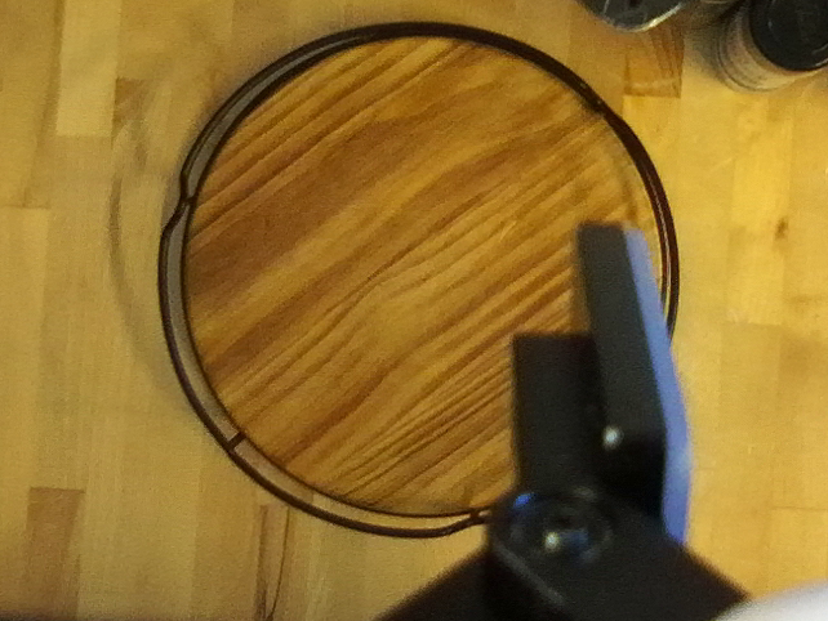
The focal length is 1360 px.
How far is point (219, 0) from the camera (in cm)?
67.8
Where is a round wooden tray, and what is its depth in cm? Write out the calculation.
Position in the image: (399, 171)
Opposite edges: (227, 450), (569, 69)
Apparent size = √((569 − 227)² + (450 − 69)²) = 512 px
True size ≈ 24.5 cm
Distance = focal length × true size ÷ apparent size = 1360 × 24.5 ÷ 512 = 65.1 cm
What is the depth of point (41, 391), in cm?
67.4
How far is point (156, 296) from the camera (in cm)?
67.4
